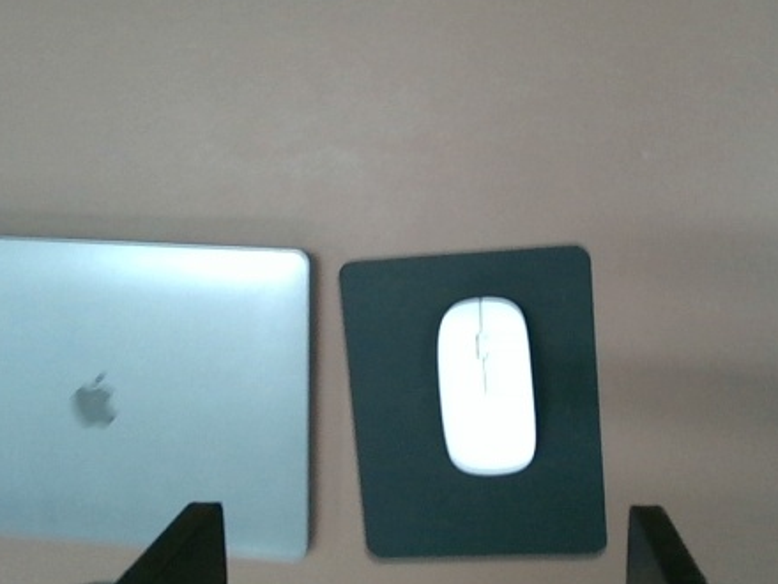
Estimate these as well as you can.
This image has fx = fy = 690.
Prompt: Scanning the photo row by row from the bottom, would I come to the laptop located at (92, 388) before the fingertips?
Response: no

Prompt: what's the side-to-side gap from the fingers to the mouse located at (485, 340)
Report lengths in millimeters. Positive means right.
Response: 20

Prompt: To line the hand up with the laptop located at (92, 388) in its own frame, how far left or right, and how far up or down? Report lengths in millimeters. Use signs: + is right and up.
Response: [-247, -37]

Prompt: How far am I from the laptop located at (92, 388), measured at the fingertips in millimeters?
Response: 389

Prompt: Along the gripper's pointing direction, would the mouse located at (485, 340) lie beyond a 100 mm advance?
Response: yes

